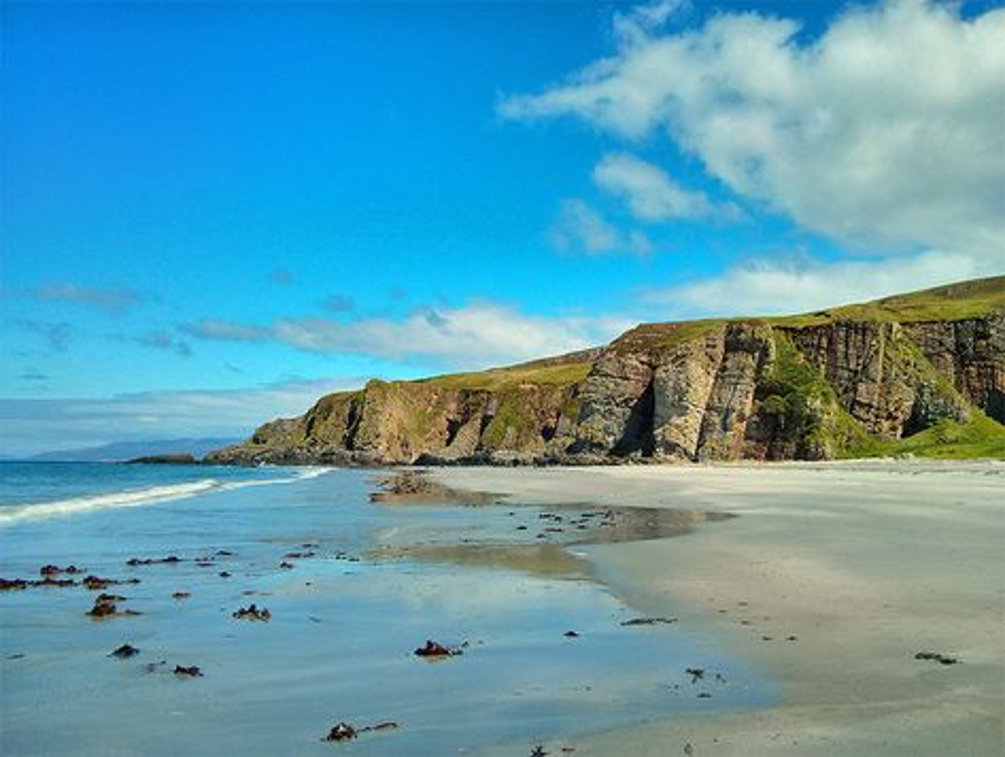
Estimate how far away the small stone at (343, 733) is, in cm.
642.6
